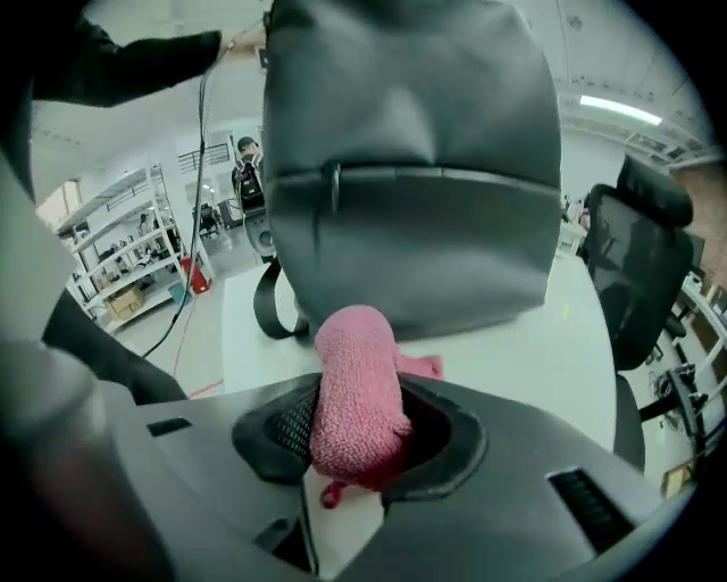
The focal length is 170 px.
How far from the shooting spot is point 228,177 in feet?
16.930

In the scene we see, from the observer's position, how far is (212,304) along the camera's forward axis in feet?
5.807

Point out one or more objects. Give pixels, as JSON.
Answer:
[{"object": "table", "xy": [510, 341]}, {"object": "chair", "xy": [636, 262]}, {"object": "backpack", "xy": [414, 169]}, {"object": "rolled pink cloth", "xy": [353, 392]}]
